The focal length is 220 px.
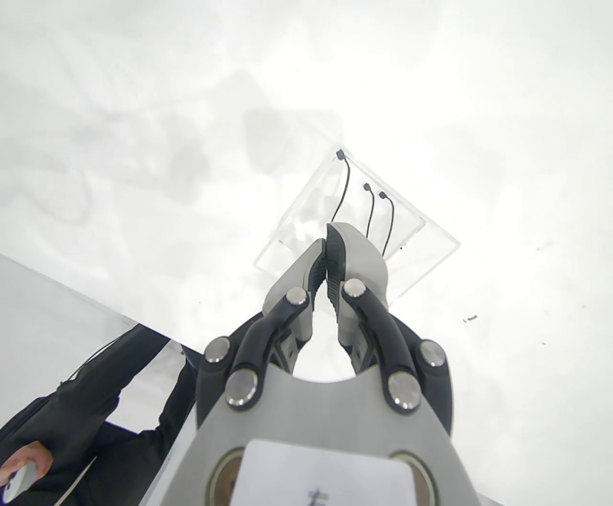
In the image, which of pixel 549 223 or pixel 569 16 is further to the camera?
pixel 549 223

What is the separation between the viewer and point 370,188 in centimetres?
15.4

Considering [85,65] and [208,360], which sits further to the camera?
[85,65]

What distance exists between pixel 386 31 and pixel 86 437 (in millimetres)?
1012

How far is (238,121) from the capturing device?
5.62 inches

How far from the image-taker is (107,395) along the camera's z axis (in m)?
0.597

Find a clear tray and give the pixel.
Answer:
(430, 234)

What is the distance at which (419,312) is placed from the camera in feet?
0.628

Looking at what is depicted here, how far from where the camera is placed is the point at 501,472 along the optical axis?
0.918 feet

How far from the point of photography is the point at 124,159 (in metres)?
0.156

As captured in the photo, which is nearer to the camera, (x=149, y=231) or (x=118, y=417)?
(x=149, y=231)

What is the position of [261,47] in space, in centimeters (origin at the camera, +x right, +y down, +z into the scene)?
(-3.8, -11.2, 12.7)

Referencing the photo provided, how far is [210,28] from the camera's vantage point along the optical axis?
0.412 feet

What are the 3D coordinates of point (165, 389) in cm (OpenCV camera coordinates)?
(-99.5, 95.3, 133.4)

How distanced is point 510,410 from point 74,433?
3.021 ft

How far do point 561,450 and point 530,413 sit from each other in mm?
94

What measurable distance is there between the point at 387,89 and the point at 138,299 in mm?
273

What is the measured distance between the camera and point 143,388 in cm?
134.2
